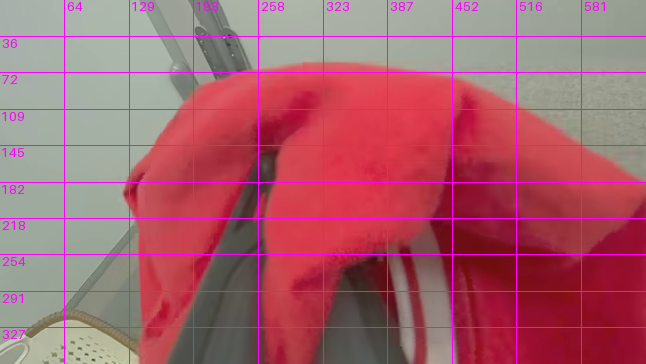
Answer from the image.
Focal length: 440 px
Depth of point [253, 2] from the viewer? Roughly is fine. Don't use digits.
Seven hundred seven millimetres
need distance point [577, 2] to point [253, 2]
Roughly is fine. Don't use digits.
Four hundred sixty-eight millimetres
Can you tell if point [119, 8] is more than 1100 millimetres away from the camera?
Nope
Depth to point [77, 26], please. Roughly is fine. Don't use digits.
Five hundred thirty-six millimetres
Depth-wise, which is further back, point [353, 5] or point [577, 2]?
Point [353, 5]
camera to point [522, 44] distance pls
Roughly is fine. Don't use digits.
Five hundred ninety-four millimetres
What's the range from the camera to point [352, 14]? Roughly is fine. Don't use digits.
Six hundred sixty-seven millimetres
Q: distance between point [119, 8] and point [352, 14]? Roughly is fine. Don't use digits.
Three hundred fifty-five millimetres
